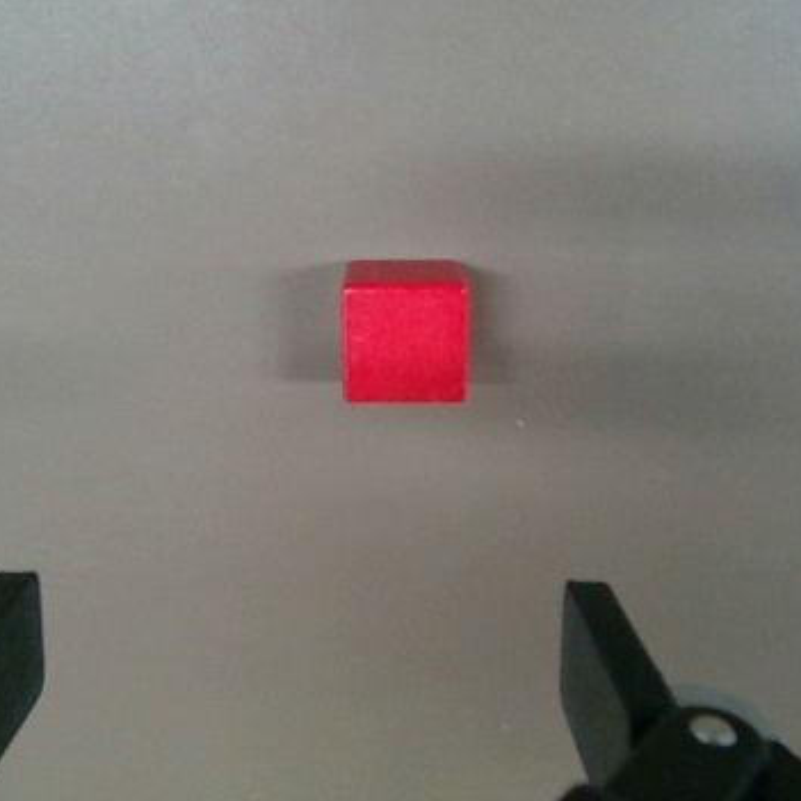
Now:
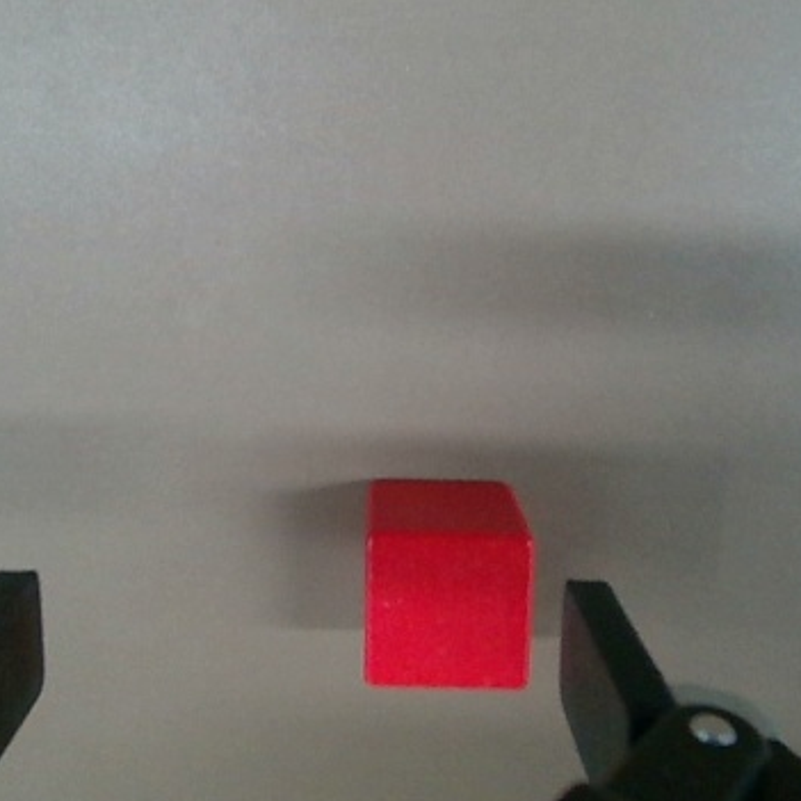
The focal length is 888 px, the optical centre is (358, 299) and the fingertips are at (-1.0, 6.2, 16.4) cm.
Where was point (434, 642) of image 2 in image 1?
[394, 366]
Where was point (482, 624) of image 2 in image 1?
[431, 351]
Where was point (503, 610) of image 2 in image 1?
[446, 340]
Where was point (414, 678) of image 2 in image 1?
[379, 396]
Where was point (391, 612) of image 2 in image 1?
[361, 344]
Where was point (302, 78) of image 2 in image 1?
out of view
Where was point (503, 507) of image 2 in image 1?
[447, 271]
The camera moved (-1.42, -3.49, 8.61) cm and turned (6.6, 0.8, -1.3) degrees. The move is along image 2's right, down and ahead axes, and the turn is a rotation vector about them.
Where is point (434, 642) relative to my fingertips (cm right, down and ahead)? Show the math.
Match in image 1: (394, 366)
Lens distortion: small
Corrected for the turn = (394, 366) rotated by (-6.6, -0.8, 1.3) degrees = (379, 471)
Shift in y = 471 - 642 = -171 px
Pixels from centre = 471 - 299 = 172 px
Depth = (focal length * move down - pixels from centre * move ahead) / shift = (888 * (-3.49) - 172 * 8.61) / (-171) = (-3099.12 - 1480.92) / (-171) = -4580.04 / (-171) = 26.8 cm
Right of the camera = (x - centre x) * depth / focal length = (434 - 358) * 26.8 / 888 = 2.3 cm
Down from the camera = (y - centre y) * depth / focal length = (642 - 299) * 26.8 / 888 = 10.4 cm
From the fingertips = (right, down, depth) - fingertips = (2.3, 10.4, 26.8) - (-1.0, 6.2, 16.4) = (3.3, 4.2, 10.4) cm
Between the fingers? no
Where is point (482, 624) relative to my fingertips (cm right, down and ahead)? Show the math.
Match in image 1: (431, 351)
Lens distortion: small
Corrected for the turn = (431, 351) rotated by (-6.6, -0.8, 1.3) degrees = (417, 456)
Shift in y = 456 - 624 = -168 px
Pixels from centre = 456 - 299 = 157 px
Depth = (focal length * move down - pixels from centre * move ahead) / shift = (888 * (-3.49) - 157 * 8.61) / (-168) = (-3099.12 - 1351.77) / (-168) = -4450.89 / (-168) = 26.5 cm
Right of the camera = (x - centre x) * depth / focal length = (482 - 358) * 26.5 / 888 = 3.7 cm
Down from the camera = (y - centre y) * depth / focal length = (624 - 299) * 26.5 / 888 = 9.7 cm
From the fingertips = (right, down, depth) - fingertips = (3.7, 9.7, 26.5) - (-1.0, 6.2, 16.4) = (4.7, 3.5, 10.1) cm
Between the fingers? no
